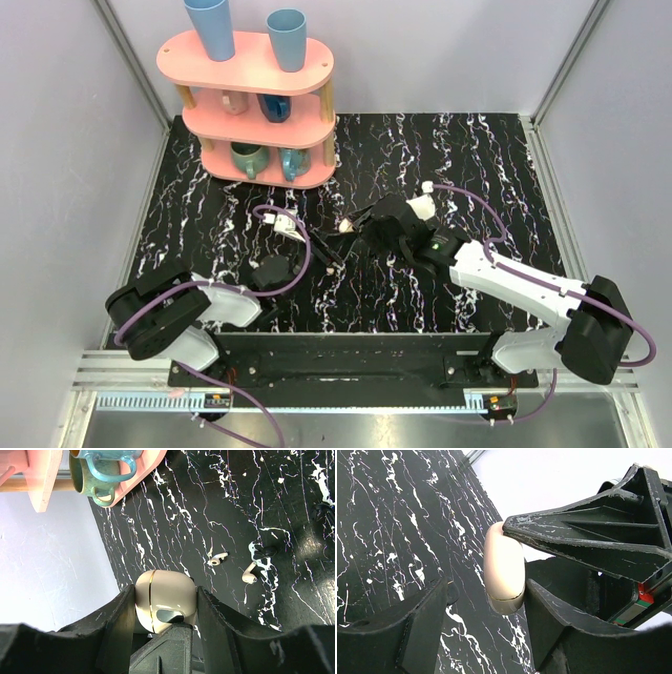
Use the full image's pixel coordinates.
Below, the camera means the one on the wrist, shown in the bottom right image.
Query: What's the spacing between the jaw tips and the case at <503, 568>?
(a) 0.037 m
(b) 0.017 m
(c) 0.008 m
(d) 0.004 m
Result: (a) 0.037 m
